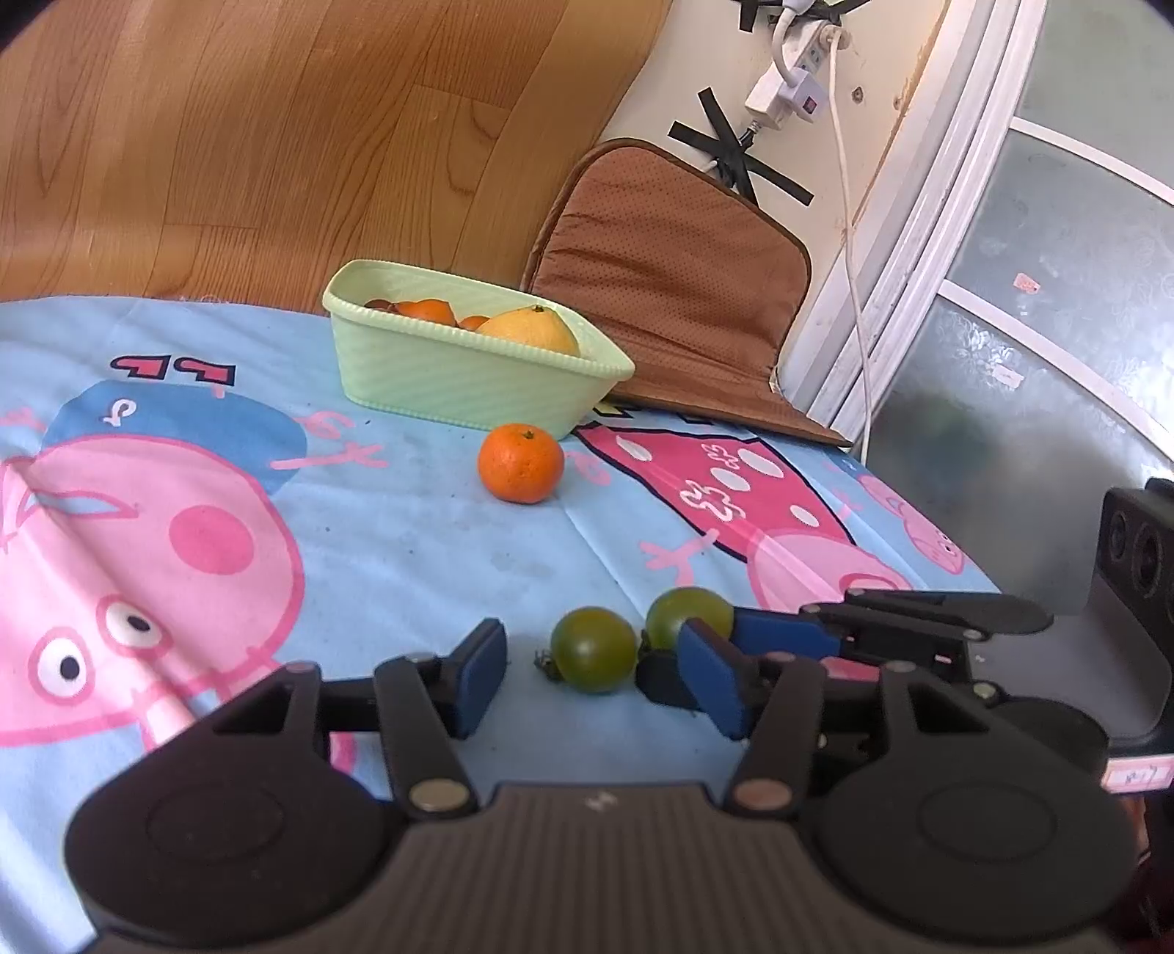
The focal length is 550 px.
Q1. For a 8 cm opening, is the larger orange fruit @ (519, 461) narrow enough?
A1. Yep

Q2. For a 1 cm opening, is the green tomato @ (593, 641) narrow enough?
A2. Nope

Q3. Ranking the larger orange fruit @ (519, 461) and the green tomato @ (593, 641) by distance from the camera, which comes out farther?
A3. The larger orange fruit

